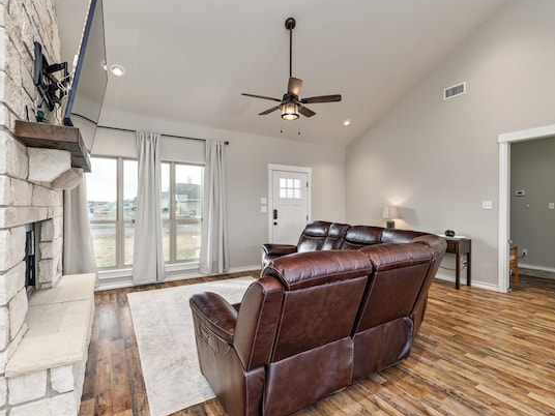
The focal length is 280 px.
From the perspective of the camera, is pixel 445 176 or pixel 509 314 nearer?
pixel 509 314

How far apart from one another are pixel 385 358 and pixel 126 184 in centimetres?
425

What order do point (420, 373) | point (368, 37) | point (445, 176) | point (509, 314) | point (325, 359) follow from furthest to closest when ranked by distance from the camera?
1. point (445, 176)
2. point (368, 37)
3. point (509, 314)
4. point (420, 373)
5. point (325, 359)

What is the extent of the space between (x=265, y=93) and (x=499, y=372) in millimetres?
4312

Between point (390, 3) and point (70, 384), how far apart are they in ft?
15.7

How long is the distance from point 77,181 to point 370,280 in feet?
8.47

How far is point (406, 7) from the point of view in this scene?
3.66 metres

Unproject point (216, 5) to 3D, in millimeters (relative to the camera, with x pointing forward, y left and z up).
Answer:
(3119, 667, 2227)

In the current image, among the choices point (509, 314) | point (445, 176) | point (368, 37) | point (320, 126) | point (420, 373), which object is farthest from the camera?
point (320, 126)

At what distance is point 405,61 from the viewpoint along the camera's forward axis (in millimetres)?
4591

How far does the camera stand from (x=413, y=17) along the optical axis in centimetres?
382

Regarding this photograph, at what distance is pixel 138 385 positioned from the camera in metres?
1.98

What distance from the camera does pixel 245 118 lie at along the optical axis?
500 centimetres

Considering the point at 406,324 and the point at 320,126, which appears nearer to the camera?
the point at 406,324

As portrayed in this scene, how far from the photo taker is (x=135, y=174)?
4522 millimetres

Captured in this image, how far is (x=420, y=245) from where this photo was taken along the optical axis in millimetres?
1932

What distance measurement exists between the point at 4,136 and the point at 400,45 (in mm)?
4761

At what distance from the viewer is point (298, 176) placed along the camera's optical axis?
20.0 ft

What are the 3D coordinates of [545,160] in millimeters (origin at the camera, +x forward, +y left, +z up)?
(5232, -5009, 881)

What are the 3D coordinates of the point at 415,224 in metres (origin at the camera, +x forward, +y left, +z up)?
(5.17, -2.55, -0.30)

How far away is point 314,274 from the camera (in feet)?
4.42

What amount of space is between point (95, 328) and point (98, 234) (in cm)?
183
